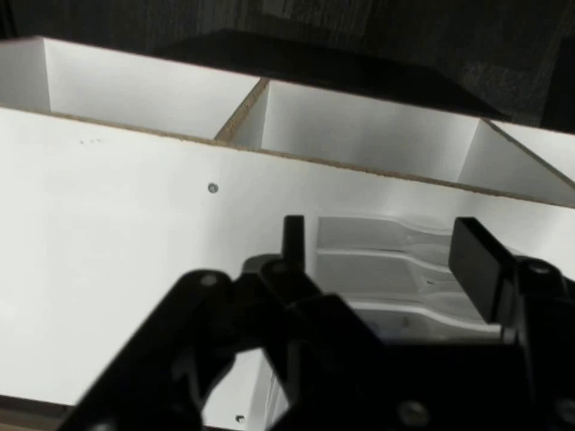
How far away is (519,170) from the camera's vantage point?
0.452 m

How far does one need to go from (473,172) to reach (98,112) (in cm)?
51.4

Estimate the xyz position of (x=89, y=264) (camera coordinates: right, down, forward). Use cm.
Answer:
(-16.3, 4.1, 37.0)

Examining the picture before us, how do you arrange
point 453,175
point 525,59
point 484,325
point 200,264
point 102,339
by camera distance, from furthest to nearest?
point 525,59
point 453,175
point 102,339
point 200,264
point 484,325

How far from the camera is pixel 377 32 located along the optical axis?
0.994 metres

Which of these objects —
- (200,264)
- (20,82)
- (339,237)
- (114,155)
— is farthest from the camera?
(20,82)

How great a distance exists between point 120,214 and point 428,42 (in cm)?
88.1

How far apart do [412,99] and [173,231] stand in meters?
0.421

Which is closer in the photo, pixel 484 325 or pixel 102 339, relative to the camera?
pixel 484 325

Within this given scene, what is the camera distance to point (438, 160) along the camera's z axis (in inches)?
23.93

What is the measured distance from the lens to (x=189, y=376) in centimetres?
9.2

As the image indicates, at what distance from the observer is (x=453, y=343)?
9.5 centimetres

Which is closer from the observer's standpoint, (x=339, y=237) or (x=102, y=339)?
(x=339, y=237)

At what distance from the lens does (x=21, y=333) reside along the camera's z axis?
408 mm

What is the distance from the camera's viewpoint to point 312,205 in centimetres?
33.1

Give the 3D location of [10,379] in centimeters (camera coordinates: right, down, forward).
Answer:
(-26.7, 15.8, 43.4)

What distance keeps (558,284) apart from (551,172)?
335 millimetres

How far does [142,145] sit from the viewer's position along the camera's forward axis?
12.62 inches

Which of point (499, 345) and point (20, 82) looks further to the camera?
point (20, 82)

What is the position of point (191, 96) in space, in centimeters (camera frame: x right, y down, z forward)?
(-12.9, -16.1, 59.7)

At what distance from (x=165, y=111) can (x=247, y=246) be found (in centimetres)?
33.6

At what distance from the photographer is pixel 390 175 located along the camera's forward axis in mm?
319

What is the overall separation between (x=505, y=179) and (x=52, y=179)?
44.0 cm
